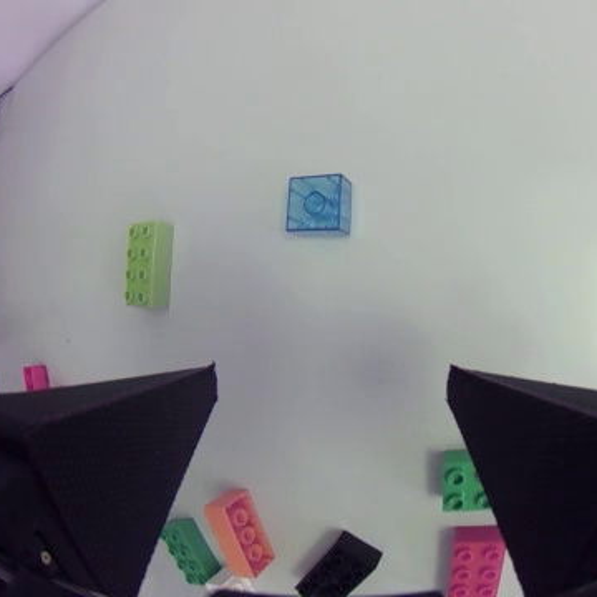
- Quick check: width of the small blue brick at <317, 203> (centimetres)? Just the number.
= 3.5
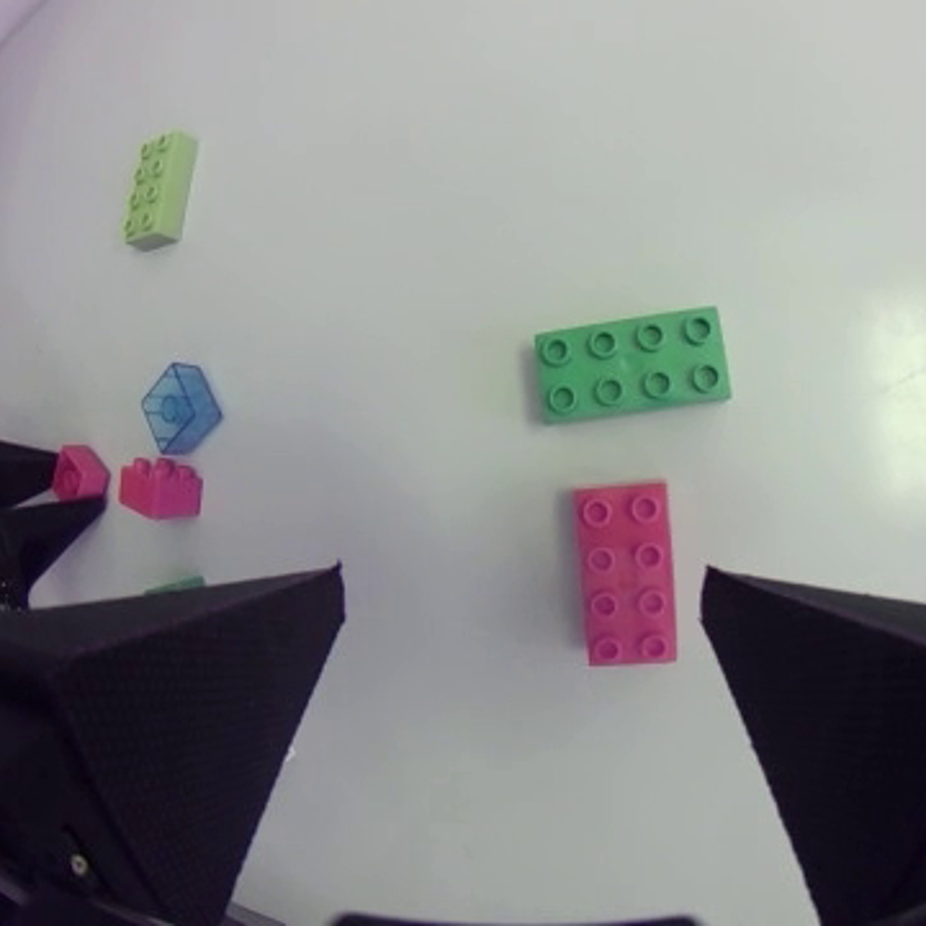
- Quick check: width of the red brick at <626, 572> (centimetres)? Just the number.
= 3.1
